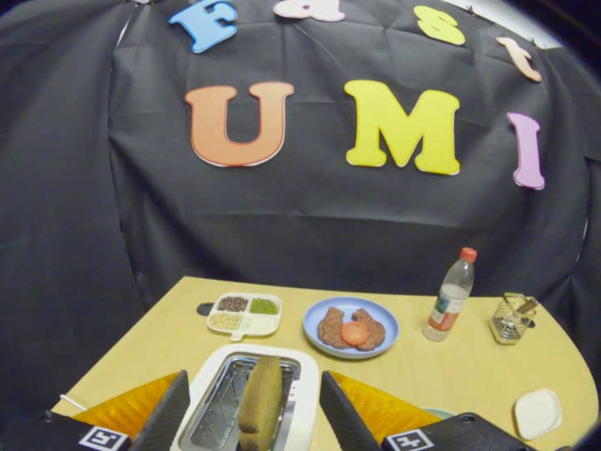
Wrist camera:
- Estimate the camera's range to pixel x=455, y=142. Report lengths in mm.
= 718
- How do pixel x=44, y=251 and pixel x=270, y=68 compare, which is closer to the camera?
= pixel x=44, y=251
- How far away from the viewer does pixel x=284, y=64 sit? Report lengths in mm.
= 706
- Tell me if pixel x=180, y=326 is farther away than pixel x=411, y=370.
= yes
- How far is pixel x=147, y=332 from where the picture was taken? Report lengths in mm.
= 475
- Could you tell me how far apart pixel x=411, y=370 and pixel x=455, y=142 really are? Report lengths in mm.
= 745
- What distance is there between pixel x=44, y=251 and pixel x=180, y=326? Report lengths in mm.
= 449
